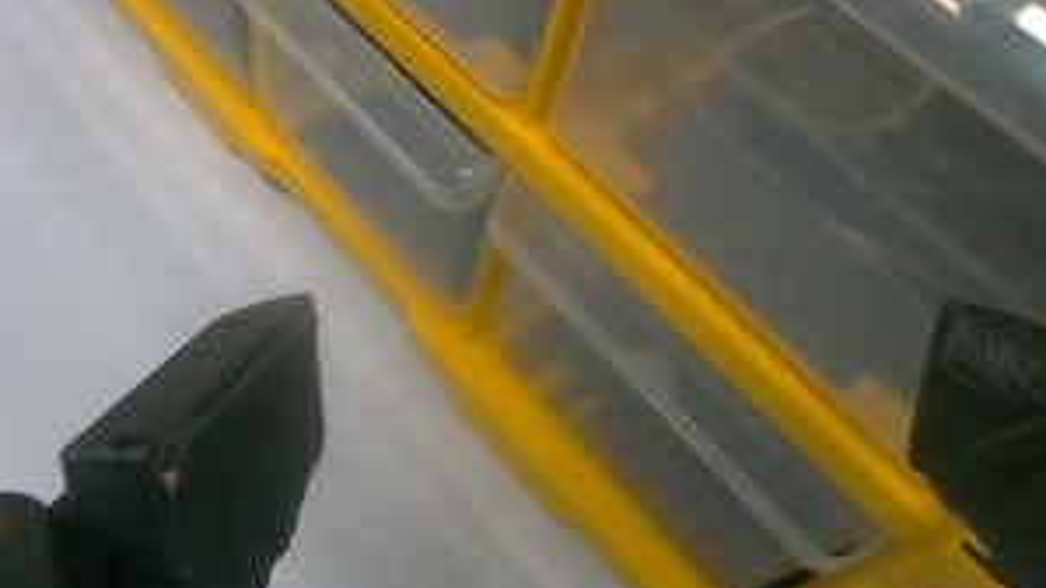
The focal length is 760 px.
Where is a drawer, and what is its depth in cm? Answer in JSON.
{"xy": [813, 533], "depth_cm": 16.1}
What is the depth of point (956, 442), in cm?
8.6
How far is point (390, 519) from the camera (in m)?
0.240
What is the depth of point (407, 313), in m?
0.262
